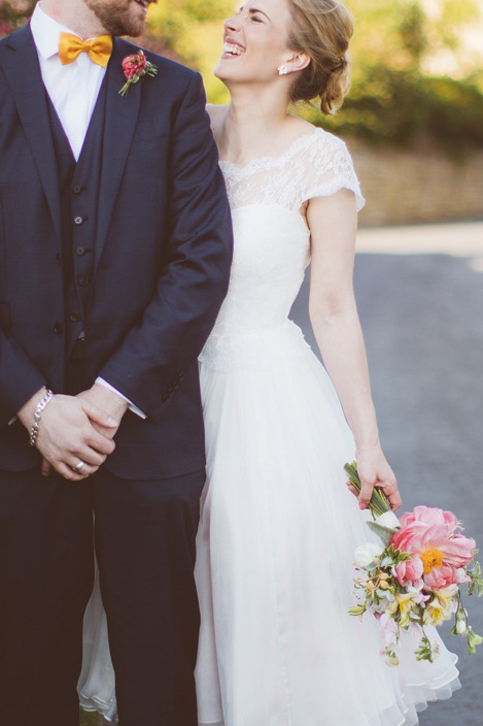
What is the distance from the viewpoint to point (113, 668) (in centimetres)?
318

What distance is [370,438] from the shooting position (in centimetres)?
315

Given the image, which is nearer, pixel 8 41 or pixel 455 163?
pixel 8 41

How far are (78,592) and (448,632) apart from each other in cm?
246

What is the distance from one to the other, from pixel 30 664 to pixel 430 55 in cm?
3877

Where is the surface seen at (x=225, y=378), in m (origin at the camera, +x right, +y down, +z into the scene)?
(-0.04, 0.04, 3.20)

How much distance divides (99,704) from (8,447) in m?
0.86

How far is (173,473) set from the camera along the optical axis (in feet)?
9.67

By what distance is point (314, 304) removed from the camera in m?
3.21

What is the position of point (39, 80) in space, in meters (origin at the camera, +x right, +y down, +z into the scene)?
(-0.48, -0.68, 2.88)

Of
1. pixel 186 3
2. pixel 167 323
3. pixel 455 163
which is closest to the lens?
pixel 167 323

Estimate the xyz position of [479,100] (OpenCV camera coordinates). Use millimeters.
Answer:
(7357, -8108, 36622)

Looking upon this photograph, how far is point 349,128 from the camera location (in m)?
32.6

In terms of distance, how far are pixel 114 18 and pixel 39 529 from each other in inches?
50.0

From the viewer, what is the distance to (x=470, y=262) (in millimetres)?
21075

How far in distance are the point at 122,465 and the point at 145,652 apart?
0.50 meters

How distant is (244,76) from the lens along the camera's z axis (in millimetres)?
3195

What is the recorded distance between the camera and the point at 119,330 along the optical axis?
2921 mm

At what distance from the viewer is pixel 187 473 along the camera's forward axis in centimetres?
298

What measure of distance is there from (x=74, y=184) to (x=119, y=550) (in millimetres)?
904

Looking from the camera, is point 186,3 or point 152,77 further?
point 186,3

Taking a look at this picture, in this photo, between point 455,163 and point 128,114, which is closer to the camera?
point 128,114

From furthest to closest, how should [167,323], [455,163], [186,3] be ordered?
[455,163]
[186,3]
[167,323]
